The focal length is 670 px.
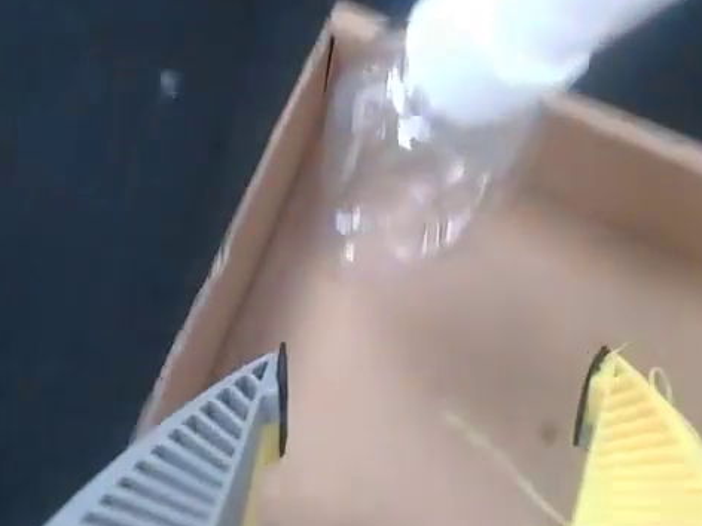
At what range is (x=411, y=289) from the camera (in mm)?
205

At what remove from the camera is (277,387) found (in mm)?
114

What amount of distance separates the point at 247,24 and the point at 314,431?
129 mm

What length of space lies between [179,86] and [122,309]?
2.79 inches

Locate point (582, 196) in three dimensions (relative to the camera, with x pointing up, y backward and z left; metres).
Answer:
(0.020, -0.206, -0.071)

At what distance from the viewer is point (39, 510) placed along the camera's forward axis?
0.611 ft

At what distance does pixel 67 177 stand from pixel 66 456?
0.080 meters

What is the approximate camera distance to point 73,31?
21.1 cm

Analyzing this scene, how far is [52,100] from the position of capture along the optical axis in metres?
0.207

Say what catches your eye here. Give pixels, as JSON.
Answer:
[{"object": "clear bottle", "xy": [405, 162]}]

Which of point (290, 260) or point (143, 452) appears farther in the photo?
point (290, 260)

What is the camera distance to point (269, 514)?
7.54 inches

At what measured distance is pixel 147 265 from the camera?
20.0cm

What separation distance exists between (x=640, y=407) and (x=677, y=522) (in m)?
0.026

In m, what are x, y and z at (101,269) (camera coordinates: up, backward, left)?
(-0.002, -0.198, 0.073)

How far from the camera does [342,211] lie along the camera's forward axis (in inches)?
8.22

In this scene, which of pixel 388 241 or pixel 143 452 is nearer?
pixel 143 452
